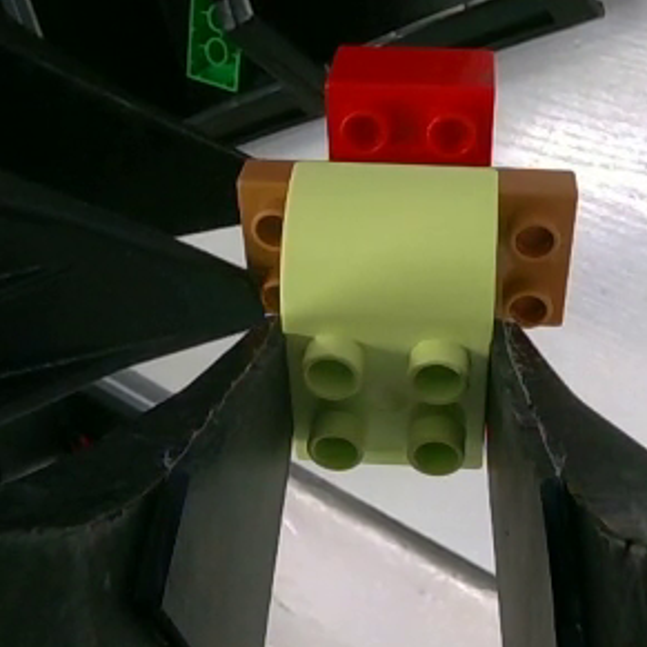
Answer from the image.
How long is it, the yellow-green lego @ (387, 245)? 50 mm
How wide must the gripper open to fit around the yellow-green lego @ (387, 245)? 32 mm
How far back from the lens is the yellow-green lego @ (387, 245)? 132 mm
